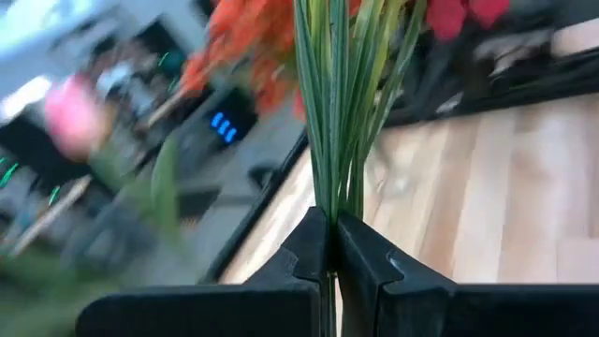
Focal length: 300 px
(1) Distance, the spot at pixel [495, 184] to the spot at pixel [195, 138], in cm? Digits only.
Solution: 383.4
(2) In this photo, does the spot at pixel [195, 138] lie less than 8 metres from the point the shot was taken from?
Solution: Yes
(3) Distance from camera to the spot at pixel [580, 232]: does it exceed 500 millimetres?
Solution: No
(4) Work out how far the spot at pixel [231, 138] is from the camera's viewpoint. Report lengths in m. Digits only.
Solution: 3.979
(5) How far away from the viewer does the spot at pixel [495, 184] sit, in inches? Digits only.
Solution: 14.2
